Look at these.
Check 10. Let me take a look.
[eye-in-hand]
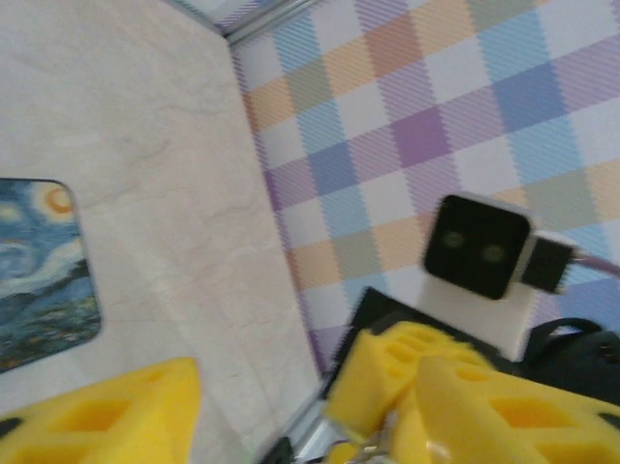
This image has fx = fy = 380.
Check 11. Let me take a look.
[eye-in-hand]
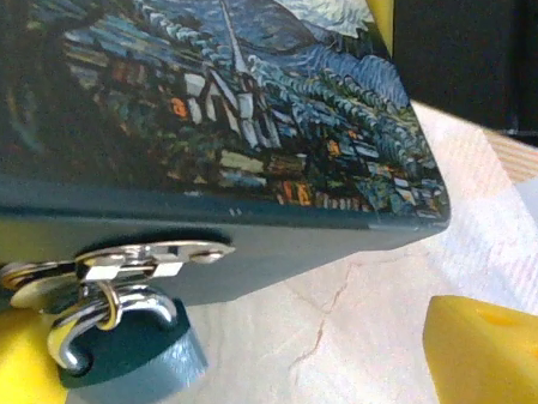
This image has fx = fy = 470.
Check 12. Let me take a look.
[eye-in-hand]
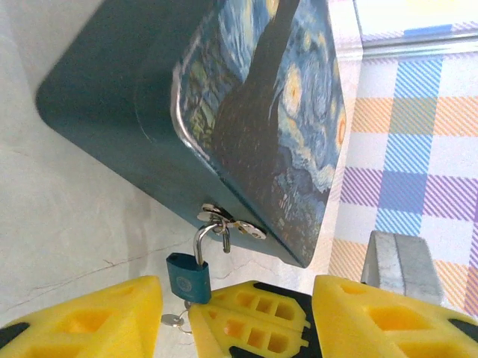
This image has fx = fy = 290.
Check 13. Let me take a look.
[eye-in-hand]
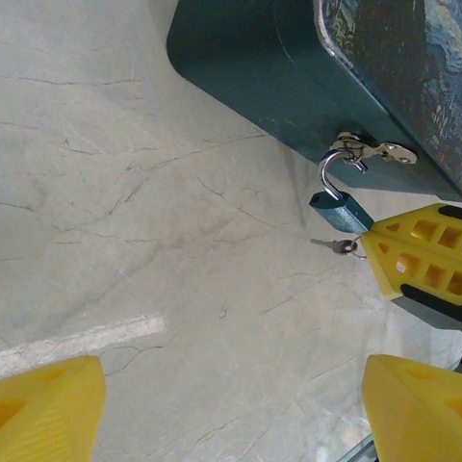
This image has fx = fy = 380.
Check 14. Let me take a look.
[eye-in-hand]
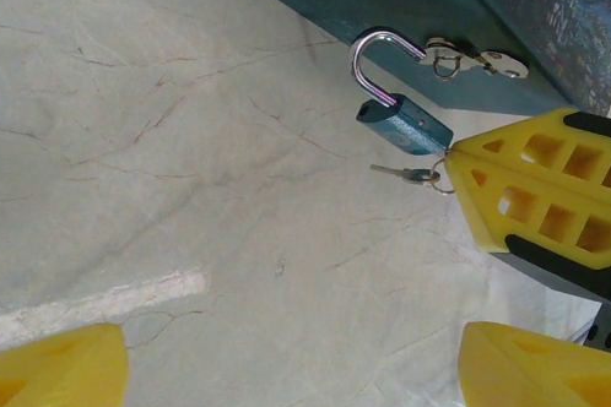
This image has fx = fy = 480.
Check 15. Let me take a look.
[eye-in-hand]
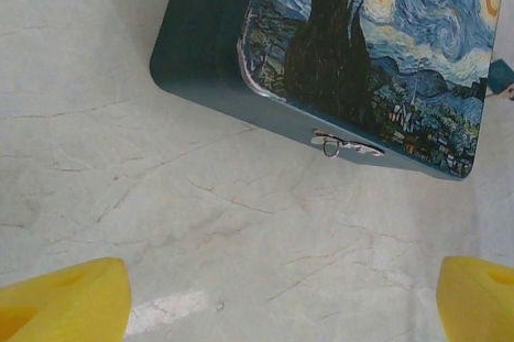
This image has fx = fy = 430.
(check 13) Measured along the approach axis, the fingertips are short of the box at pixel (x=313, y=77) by 6.2 centimeters.
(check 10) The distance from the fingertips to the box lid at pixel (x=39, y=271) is 25.7 centimeters.
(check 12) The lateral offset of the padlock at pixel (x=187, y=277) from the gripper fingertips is 2.6 centimeters left.
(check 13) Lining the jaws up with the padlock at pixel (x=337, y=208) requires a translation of 5.2 centimeters right and 0.1 centimeters up.
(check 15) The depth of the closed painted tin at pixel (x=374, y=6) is 18.4 centimeters.
